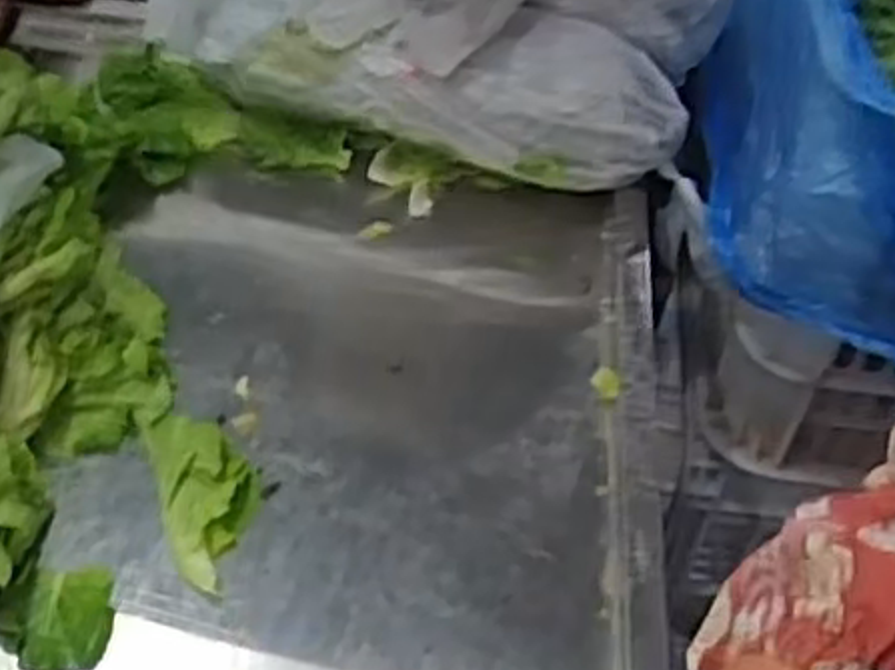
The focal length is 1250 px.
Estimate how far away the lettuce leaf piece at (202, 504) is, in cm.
63.3
